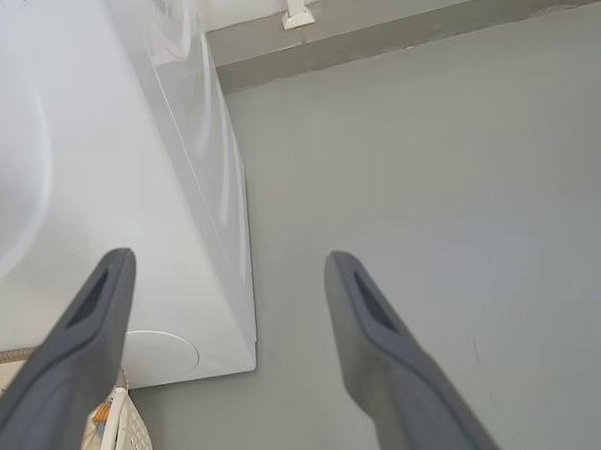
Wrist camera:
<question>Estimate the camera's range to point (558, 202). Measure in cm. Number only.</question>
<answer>66.1</answer>
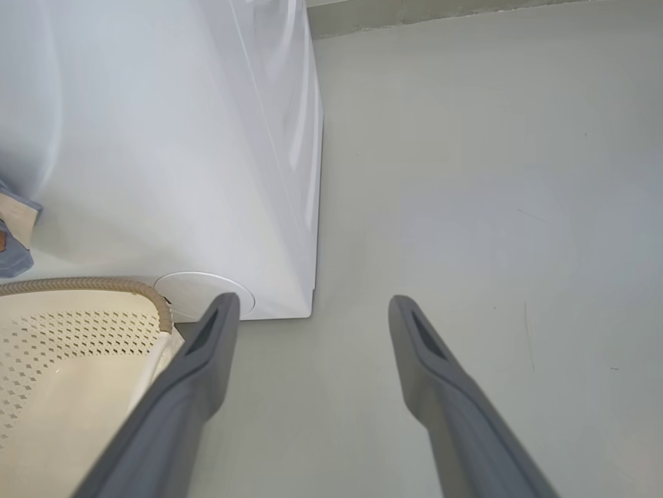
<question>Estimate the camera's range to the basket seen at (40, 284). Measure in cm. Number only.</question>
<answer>35.6</answer>
